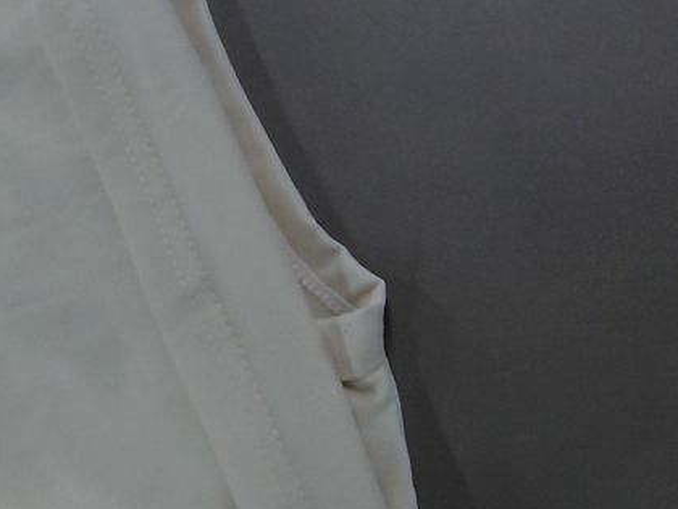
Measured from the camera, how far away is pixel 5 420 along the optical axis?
0.786 feet

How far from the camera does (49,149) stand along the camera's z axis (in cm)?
24.0

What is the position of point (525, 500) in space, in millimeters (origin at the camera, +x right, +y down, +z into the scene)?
(51, 67, 205)

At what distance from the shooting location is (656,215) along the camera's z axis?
7.82 inches

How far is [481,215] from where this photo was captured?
20.9cm

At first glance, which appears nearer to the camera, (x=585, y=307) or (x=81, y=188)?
(x=585, y=307)

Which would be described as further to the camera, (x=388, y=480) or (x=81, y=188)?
(x=81, y=188)

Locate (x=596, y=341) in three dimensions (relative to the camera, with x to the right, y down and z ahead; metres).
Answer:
(0.069, 0.023, 0.201)

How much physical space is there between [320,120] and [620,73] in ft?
0.28

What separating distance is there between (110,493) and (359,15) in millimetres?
164

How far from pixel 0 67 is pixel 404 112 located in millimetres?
134

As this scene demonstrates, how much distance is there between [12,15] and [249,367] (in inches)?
5.49

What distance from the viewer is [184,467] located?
0.746ft

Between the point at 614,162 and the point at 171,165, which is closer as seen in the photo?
the point at 614,162

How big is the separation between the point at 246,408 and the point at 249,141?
79 mm

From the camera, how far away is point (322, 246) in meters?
0.22

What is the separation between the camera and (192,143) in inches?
8.79

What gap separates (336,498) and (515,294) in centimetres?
7.5

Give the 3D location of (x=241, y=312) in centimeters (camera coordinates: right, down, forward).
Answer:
(-2.9, 1.7, 21.9)

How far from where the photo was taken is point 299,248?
0.22 metres

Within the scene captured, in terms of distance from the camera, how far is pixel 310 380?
0.21m
